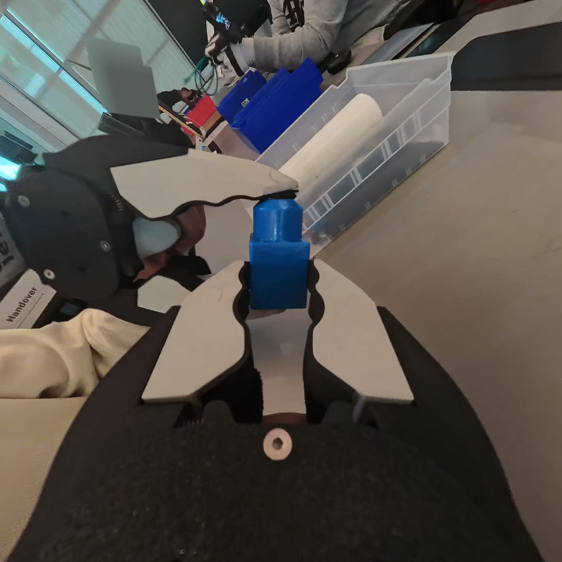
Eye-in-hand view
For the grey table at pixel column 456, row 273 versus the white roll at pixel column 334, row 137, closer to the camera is the grey table.
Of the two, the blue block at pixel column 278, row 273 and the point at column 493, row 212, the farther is the point at column 493, row 212.
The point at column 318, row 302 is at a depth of 3.8 in.
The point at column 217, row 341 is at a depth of 3.0 in.
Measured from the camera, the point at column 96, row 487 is 1.7 in away.
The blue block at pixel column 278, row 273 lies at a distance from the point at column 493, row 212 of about 10.1 in.
